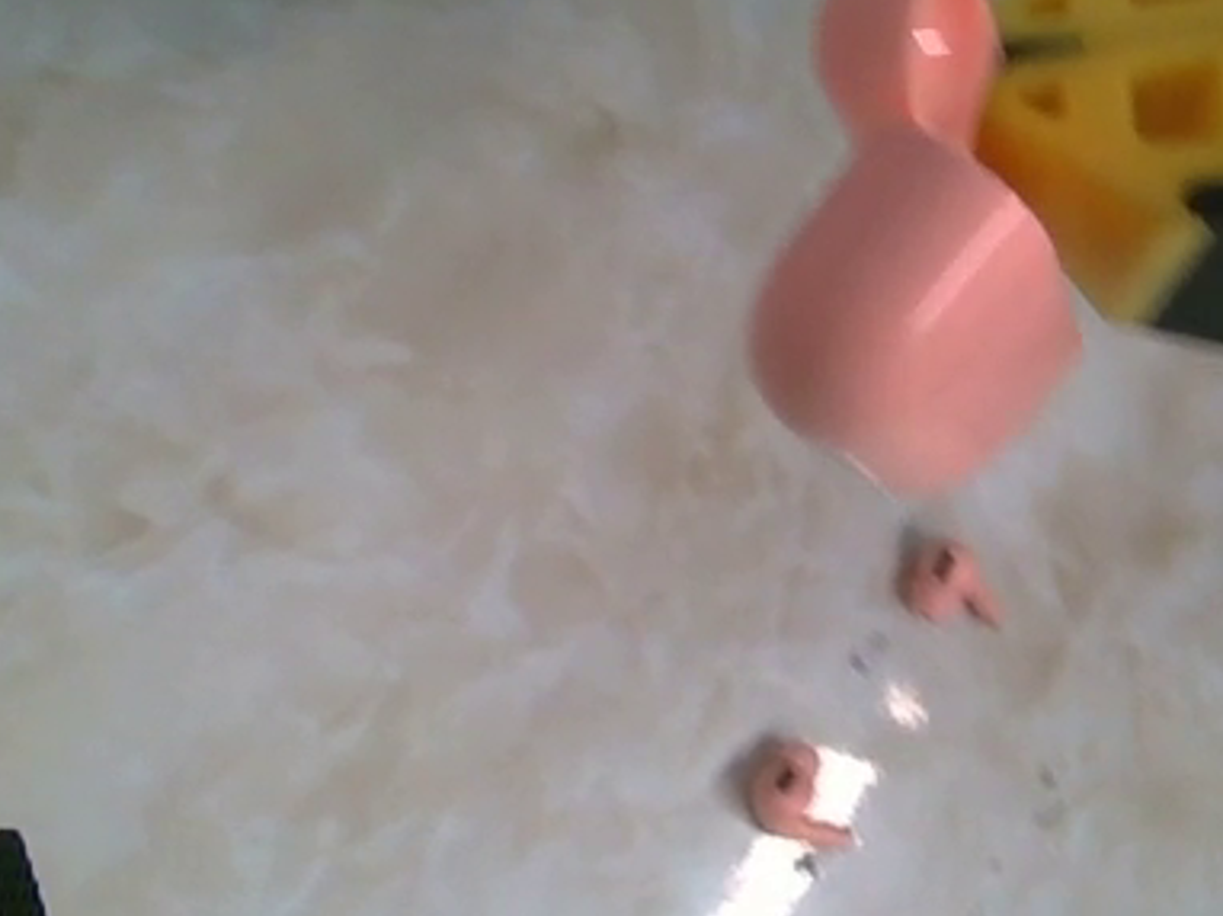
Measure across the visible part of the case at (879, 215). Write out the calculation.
True size ≈ 5.7 cm
Edges: (821, 10), (957, 484)
Size in the image = √((957 - 821)² + (484 - 10)²) = 493 px
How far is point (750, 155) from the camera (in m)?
0.346
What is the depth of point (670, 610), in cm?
31.4
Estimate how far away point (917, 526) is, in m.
0.350
